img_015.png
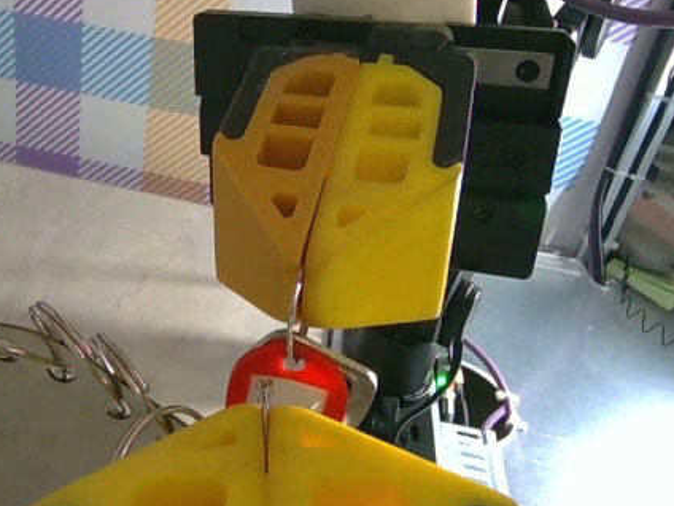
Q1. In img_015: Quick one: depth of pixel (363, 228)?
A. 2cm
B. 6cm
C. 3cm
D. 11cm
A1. D

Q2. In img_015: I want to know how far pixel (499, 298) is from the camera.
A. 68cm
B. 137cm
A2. A

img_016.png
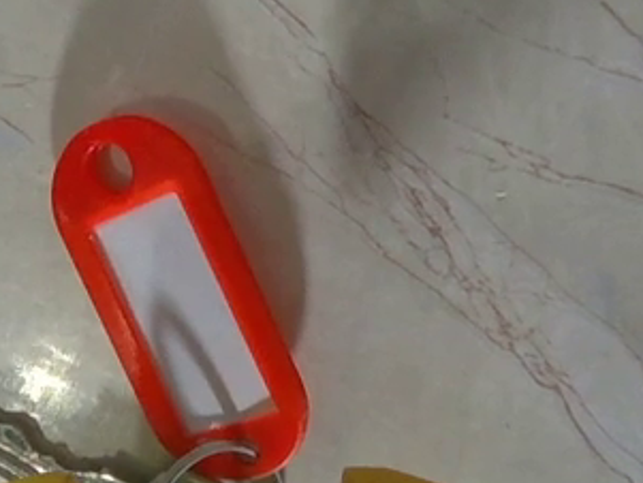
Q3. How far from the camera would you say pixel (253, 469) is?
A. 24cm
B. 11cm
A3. B

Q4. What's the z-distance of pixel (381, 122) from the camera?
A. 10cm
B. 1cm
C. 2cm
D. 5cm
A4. A

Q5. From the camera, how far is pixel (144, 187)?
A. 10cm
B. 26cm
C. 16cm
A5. A

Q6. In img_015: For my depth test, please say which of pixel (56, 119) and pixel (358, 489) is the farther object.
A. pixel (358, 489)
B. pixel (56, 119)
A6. B

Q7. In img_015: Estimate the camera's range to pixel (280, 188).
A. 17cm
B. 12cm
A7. B

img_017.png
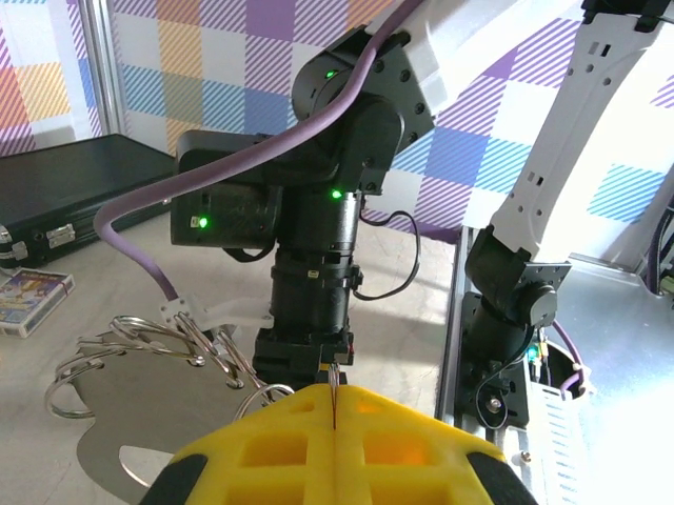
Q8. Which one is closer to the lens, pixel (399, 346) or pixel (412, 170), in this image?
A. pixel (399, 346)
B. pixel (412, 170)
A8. A

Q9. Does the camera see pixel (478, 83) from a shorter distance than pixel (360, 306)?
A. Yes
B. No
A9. B

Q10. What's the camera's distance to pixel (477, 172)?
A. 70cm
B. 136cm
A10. A

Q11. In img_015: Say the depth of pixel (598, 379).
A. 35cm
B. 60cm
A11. B

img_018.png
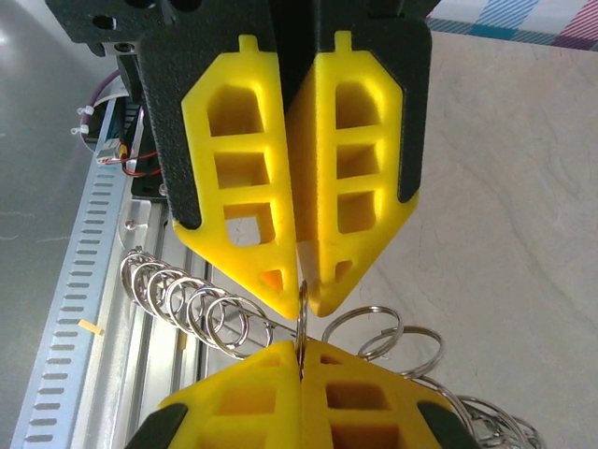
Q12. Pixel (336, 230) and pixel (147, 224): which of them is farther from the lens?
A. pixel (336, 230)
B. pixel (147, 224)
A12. B

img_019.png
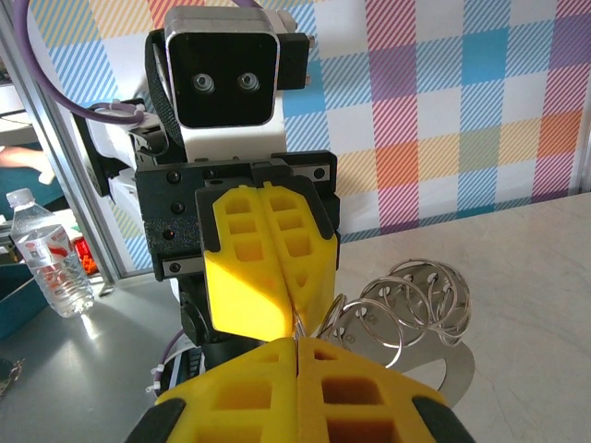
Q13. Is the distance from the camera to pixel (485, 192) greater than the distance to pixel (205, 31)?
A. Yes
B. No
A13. A

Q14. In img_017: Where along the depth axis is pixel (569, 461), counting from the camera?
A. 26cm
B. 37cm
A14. B

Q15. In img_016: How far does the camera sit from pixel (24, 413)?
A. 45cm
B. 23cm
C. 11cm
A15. C

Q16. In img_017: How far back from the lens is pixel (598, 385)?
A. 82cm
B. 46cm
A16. B

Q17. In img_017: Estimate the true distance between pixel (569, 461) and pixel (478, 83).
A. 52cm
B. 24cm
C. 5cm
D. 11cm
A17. A

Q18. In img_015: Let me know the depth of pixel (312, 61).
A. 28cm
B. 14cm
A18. B

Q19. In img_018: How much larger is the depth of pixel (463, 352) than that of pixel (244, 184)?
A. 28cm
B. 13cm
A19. A

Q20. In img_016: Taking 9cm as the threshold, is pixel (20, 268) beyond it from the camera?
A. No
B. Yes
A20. B

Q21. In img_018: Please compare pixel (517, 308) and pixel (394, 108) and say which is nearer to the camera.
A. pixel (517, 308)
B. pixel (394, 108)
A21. B

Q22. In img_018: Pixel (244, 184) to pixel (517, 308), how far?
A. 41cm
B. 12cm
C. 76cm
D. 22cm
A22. A

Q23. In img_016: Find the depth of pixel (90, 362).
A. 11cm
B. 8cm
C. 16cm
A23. A

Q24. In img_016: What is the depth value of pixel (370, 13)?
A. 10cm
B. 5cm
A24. A

